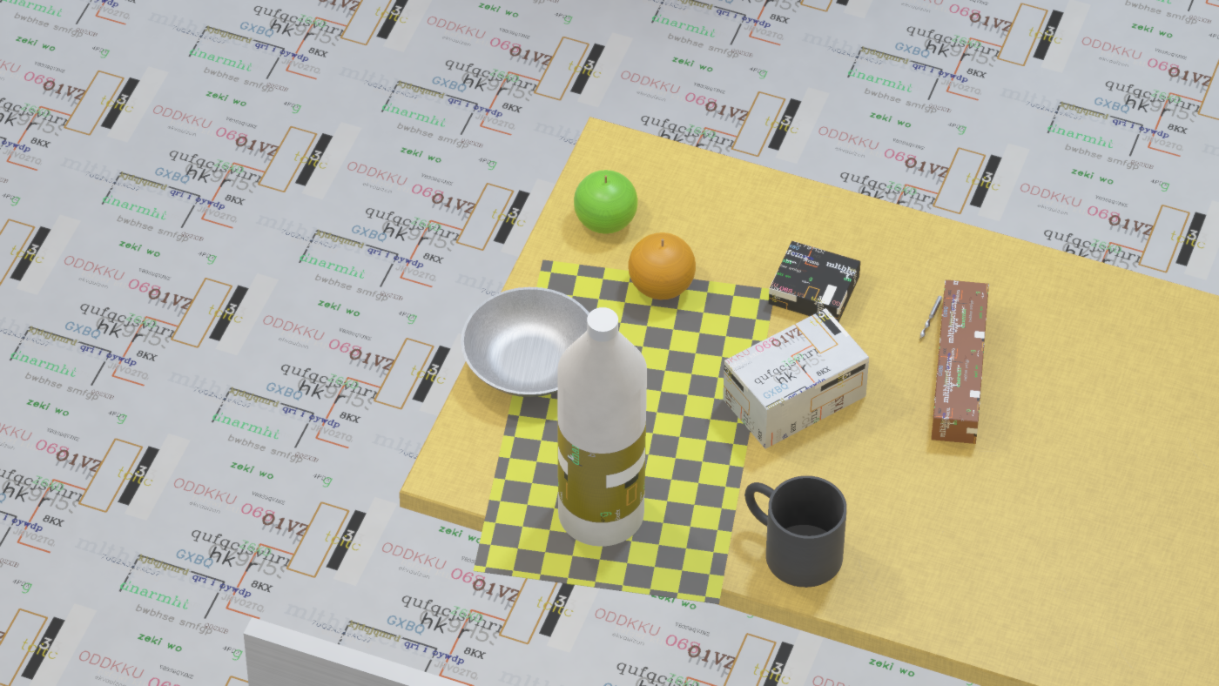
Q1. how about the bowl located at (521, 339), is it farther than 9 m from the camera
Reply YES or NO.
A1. NO

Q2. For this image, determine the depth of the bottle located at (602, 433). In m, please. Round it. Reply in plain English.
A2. The camera depth at the bottle located at (602, 433) is 4.4 m.

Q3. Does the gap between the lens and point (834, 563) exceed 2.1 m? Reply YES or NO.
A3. YES

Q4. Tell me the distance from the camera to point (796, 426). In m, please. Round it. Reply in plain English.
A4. Relative to the camera, point (796, 426) sits at a depth of 4.7 m.

